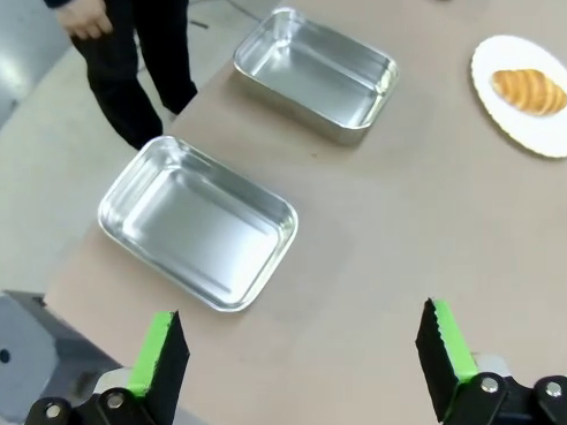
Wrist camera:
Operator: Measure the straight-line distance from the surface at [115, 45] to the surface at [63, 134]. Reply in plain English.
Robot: The segment joining the surface at [115, 45] and the surface at [63, 134] has a length of 80.4 cm.
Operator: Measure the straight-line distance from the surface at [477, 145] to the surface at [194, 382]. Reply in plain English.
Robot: The segment joining the surface at [477, 145] and the surface at [194, 382] has a length of 45.8 cm.
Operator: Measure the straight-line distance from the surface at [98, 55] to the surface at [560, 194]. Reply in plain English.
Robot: The segment joining the surface at [98, 55] and the surface at [560, 194] has a length of 96.7 cm.
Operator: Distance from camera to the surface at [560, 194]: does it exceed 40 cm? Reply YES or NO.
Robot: YES
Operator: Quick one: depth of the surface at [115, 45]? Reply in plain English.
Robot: The depth of the surface at [115, 45] is 85.7 cm.
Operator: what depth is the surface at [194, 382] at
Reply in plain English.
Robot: The surface at [194, 382] lies at roughly 40.1 cm from the camera.
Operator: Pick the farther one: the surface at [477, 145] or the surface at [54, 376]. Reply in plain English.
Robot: Given the surface at [477, 145] and the surface at [54, 376], the farther one from the lens is the surface at [54, 376].
